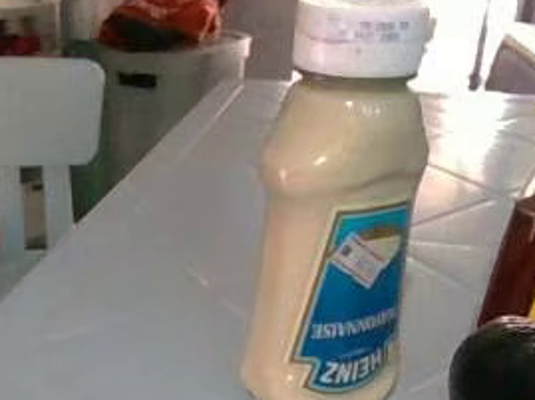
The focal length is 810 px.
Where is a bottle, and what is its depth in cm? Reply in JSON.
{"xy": [343, 160], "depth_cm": 24.3}
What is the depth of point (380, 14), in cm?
23.1
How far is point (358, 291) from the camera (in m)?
0.264
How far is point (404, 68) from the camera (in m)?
0.238
